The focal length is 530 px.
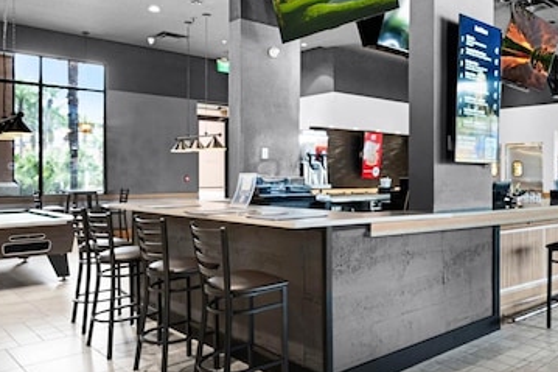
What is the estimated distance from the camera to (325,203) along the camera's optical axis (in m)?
5.38

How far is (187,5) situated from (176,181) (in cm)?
477

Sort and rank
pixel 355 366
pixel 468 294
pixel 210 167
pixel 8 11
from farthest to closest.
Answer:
pixel 210 167, pixel 8 11, pixel 468 294, pixel 355 366

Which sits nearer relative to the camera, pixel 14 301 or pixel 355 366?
pixel 355 366

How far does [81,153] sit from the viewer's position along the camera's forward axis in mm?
11587

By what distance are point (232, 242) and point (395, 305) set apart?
4.36 feet

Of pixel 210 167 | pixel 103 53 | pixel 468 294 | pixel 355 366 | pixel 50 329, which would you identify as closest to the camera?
pixel 355 366

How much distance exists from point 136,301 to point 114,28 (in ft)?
23.4

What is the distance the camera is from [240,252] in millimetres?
4102

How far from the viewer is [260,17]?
6.15m

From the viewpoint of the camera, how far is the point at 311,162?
30.9ft

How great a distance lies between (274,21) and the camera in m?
6.27

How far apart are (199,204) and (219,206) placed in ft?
0.98

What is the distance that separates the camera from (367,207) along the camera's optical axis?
6052 mm

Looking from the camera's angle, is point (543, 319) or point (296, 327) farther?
point (543, 319)

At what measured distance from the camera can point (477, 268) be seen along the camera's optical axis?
14.3 feet

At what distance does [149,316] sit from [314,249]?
2.65m

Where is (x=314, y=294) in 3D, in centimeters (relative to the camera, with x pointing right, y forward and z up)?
(23, 340, -69)

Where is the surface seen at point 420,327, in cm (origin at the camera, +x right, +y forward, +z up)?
(105, 388, -104)

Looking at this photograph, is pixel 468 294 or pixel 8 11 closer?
pixel 468 294

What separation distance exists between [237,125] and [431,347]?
329 centimetres

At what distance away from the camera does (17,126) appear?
8.48 m

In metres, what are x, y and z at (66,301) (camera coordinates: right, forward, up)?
(-2.38, 6.28, -1.29)
